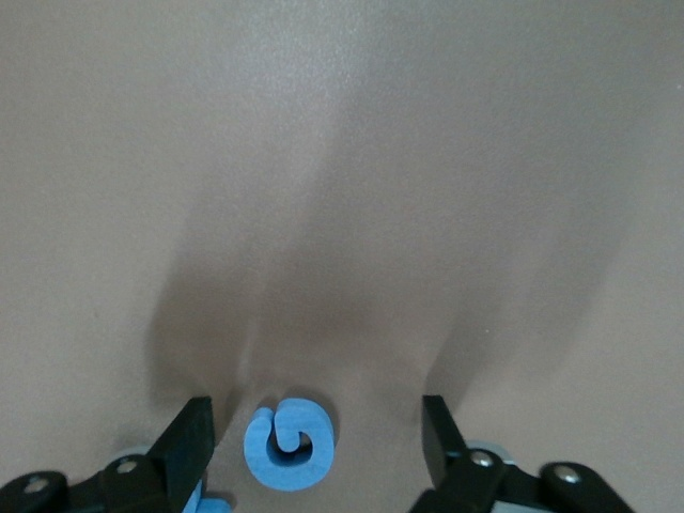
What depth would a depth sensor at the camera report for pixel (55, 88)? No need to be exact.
The estimated depth of pixel (55, 88) from the camera is 5 inches.

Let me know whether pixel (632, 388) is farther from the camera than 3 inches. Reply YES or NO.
YES.

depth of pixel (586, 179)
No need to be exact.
Pixel (586, 179) is at a depth of 6 inches.

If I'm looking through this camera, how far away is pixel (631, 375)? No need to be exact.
From the viewpoint of this photo, pixel (631, 375) is 6 inches away.

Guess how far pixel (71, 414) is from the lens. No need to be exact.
In this image, the depth of pixel (71, 414) is roughly 6 inches.

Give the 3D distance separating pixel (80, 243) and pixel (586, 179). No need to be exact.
The estimated distance from pixel (586, 179) to pixel (80, 243) is 7 inches.

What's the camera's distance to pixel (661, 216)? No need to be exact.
The distance between the lens and pixel (661, 216) is 6 inches.

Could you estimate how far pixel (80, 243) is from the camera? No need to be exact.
From where the picture was taken, pixel (80, 243) is about 5 inches away.

